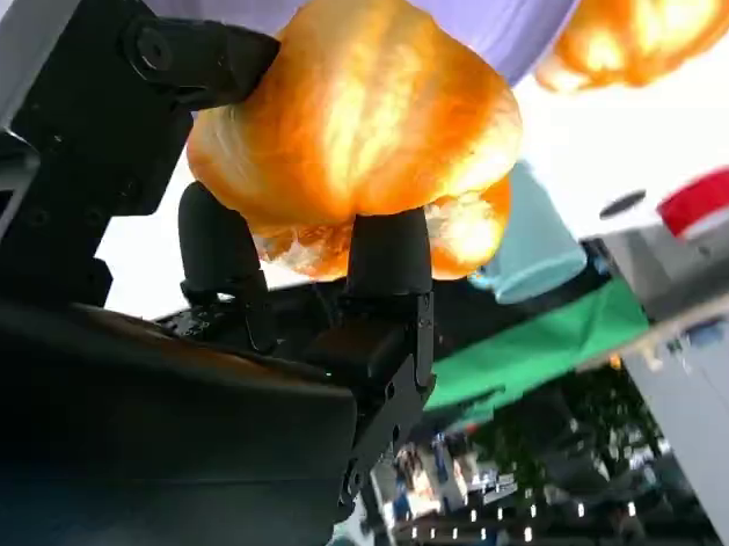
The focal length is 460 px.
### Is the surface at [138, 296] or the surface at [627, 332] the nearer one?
The surface at [138, 296]

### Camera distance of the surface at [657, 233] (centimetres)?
205 cm

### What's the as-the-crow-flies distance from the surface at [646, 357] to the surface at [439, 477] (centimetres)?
271 cm

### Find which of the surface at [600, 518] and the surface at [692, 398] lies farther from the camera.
The surface at [600, 518]

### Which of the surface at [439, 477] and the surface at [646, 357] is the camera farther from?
The surface at [439, 477]

